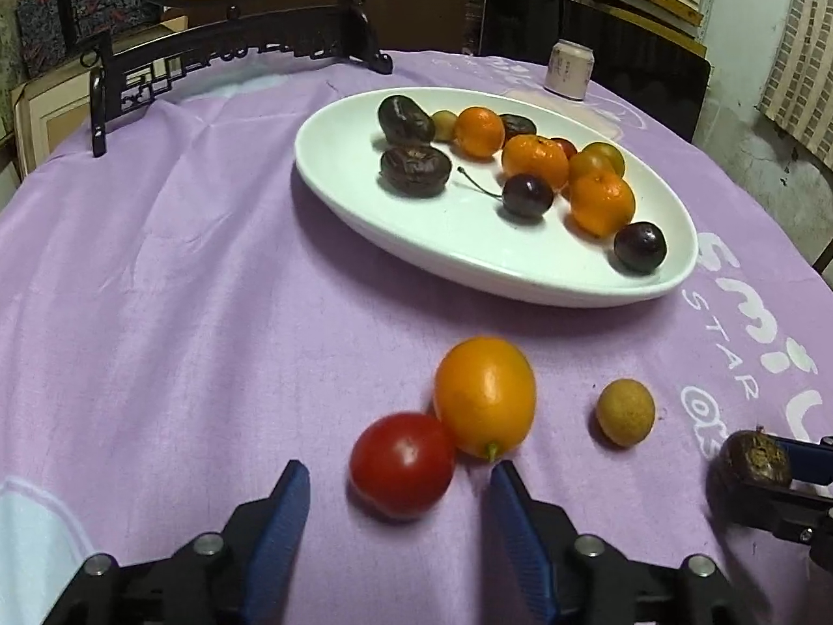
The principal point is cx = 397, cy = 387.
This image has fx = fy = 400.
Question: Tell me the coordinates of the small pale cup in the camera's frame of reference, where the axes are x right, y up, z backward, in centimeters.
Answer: (24.4, 42.1, -41.6)

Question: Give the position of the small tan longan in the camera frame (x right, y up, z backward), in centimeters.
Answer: (8.3, -1.8, -13.0)

